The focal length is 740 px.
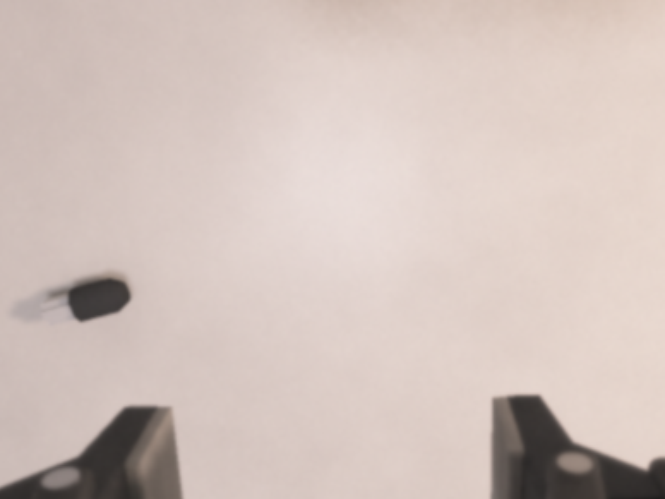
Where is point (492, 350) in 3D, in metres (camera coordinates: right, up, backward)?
(0.079, -0.050, -0.360)

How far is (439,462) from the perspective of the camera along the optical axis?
0.383 m

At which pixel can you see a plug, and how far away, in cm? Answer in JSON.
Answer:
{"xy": [86, 302], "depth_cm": 35.4}

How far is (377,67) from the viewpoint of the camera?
12.63 inches

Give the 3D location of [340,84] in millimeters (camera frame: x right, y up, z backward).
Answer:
(4, 73, -325)

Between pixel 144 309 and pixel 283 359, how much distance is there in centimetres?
7.2

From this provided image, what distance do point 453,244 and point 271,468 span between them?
15.5 cm

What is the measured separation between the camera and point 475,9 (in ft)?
1.014

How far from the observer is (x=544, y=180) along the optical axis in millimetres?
330

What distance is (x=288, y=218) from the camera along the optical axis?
34.7cm

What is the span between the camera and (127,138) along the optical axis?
0.342 meters

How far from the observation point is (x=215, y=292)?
36.2 cm

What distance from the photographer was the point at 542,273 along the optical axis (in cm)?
34.4
